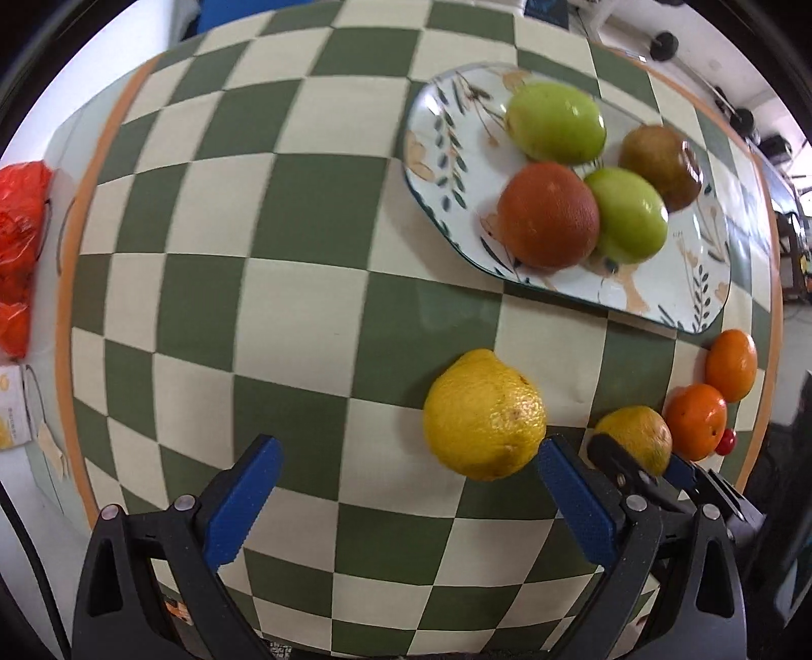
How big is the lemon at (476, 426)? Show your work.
Physical size ≈ 5.4 cm
Edges: (441, 462), (524, 378)
Apparent size = sqrt((524 - 441)^2 + (462 - 378)^2) = 118 px
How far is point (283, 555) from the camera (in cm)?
19.1
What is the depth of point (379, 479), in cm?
18.5
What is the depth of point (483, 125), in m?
0.16
